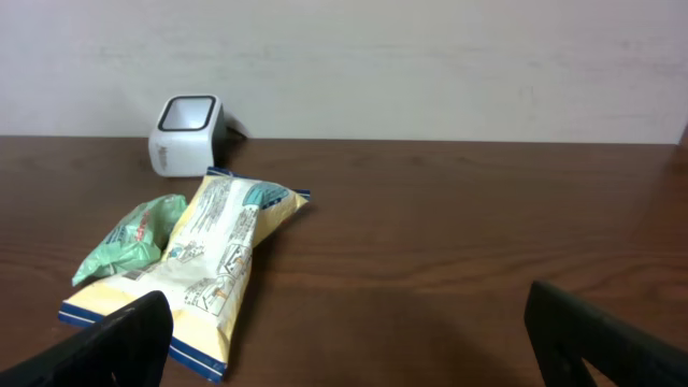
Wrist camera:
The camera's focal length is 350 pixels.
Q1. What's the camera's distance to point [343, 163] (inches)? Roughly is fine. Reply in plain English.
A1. About 21 inches from the camera.

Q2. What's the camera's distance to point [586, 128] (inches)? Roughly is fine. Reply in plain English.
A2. About 23 inches from the camera.

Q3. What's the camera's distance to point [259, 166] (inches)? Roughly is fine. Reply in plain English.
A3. About 21 inches from the camera.

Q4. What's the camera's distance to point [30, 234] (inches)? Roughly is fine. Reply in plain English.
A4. About 15 inches from the camera.

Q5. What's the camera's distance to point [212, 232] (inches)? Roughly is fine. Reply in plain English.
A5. About 13 inches from the camera.

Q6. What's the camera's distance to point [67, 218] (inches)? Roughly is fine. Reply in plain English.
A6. About 16 inches from the camera.

